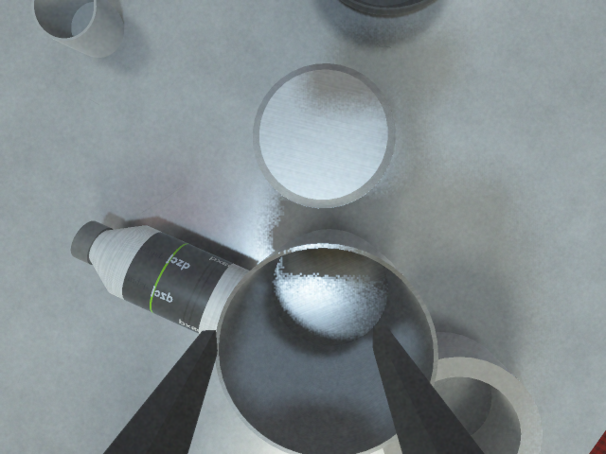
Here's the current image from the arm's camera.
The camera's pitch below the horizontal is 84 deg.
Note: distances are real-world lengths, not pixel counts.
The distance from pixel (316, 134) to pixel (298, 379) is 153 mm.
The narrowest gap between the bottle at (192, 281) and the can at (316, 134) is 65 mm.
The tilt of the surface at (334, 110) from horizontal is 0 deg.
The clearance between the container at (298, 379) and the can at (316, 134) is 15 mm.
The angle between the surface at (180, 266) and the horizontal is 40 deg.
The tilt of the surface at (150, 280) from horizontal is 4 deg.
